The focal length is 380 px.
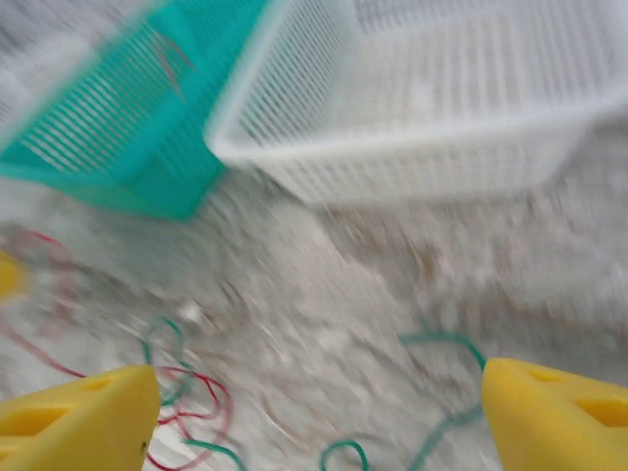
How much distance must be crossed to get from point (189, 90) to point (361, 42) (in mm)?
247

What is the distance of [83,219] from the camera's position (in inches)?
18.68

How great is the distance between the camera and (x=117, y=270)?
0.393 meters

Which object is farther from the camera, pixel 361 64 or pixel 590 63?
pixel 361 64

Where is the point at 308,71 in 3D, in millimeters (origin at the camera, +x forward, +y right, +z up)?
(387, -7, 167)

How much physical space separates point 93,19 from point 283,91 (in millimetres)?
492

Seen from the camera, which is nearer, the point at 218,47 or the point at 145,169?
the point at 145,169

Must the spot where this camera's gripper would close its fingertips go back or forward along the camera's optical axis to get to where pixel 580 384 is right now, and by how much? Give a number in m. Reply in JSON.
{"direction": "back", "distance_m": 0.018}

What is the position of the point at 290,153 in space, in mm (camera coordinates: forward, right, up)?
(233, -15, 50)

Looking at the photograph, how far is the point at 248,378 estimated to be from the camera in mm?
271

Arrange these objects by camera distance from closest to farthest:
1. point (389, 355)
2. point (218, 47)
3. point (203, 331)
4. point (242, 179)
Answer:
point (389, 355) < point (203, 331) < point (218, 47) < point (242, 179)

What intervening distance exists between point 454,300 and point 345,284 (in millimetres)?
79

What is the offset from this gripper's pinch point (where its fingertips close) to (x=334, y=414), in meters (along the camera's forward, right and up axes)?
(0.144, 0.011, -0.076)

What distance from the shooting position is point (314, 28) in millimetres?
410

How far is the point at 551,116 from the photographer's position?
0.595 ft

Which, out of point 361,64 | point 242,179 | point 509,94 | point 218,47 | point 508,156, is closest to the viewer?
point 508,156

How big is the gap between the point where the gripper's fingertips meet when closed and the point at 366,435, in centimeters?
15.7

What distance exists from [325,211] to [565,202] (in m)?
0.182

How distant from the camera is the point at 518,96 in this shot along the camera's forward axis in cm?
33.0

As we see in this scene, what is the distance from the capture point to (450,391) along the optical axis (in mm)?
222

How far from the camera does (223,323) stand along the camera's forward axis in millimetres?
307

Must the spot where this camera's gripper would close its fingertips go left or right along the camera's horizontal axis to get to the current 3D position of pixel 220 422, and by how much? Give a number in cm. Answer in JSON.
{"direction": "left", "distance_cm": 6.6}

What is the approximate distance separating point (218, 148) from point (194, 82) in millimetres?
112

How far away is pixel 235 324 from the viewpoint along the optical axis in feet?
0.994

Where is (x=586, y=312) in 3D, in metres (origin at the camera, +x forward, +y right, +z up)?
(0.221, 0.158, -0.045)

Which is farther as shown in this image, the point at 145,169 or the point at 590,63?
the point at 145,169

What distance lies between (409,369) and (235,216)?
22.2cm
